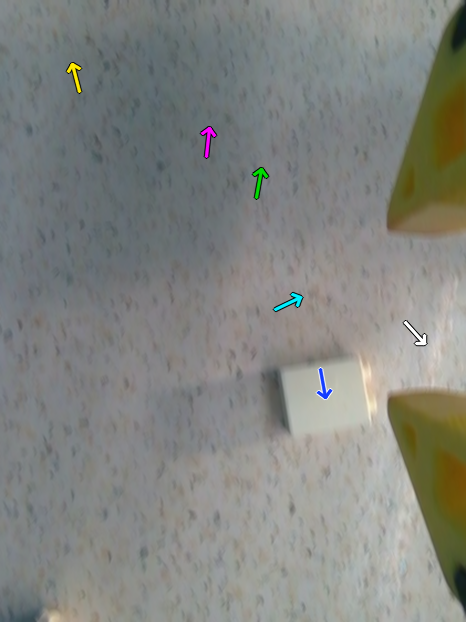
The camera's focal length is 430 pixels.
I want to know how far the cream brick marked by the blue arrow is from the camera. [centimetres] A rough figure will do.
Around 20 cm
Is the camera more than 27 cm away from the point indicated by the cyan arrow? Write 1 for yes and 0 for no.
0
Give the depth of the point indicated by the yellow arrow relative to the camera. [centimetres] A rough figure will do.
Around 22 cm
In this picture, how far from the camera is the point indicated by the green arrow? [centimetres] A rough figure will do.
Around 22 cm
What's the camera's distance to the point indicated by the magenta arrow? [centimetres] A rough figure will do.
Around 22 cm
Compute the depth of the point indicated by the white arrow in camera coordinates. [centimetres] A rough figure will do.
Around 21 cm
